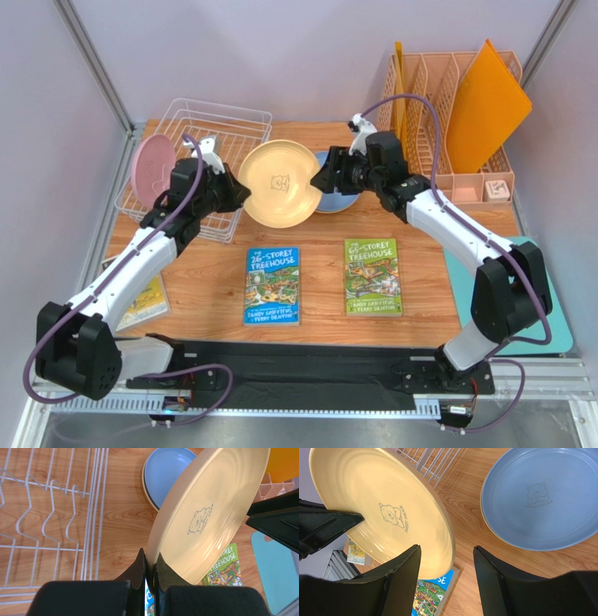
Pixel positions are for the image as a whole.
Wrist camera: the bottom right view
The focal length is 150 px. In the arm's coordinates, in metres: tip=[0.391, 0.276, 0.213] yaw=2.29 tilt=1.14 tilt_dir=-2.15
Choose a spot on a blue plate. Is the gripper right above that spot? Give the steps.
Blue plate: pixel (541, 497)
Spot straight below the gripper: (448, 549)
Gap right in the picture ~ 0.095 m
Gap up in the picture ~ 0.101 m
Picture right, in the arm's axes = (cos(yaw), sin(yaw)) = (cos(2.29), sin(2.29)) = (-0.659, 0.752)
Picture up, in the arm's axes = (-sin(yaw), cos(yaw)) = (-0.752, -0.659)
Move = gap right * picture right + gap up * picture up = 0.095 * (-0.659, 0.752) + 0.101 * (-0.752, -0.659) = (-0.139, 0.005) m
Target = tip + move = (0.391, 0.276) + (-0.139, 0.005) = (0.252, 0.281) m
Length of the move = sqrt((-0.139)**2 + 0.005**2) = 0.139 m
Lined up (within 0.02 m)? 0.139 >= 0.02, so no
